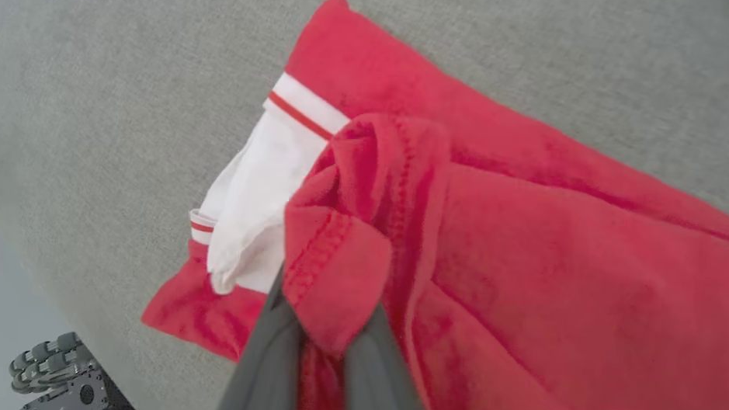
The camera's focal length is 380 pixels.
Query: Give the depth of the garment at 554,276 relative to the camera. Use mm. Roughly is fine. Leave out the unit.
Result: 146
Query: Could you estimate how far point 189,277 is from the camera (mm)? Roughly is fine. Leave out the unit.
Result: 169
Query: whether point 511,53 is farther from the viewer than point 550,188
(yes/no)
Result: yes
Query: Is distance camera to point 133,279 smaller than 100mm? (yes/no)
Result: no
Query: From the camera's point of view, is point 205,155 or point 70,217 farther away?
Result: point 70,217
Query: Estimate, in the real 3D scene, the distance from point 133,279 to the garment at 554,276. Use mm. Roughly is fine. Leave out the unit.
Result: 219
Query: For this image, determine the depth of point 348,77. Use mm. Roughly is fine. Leave out the unit.
Result: 154
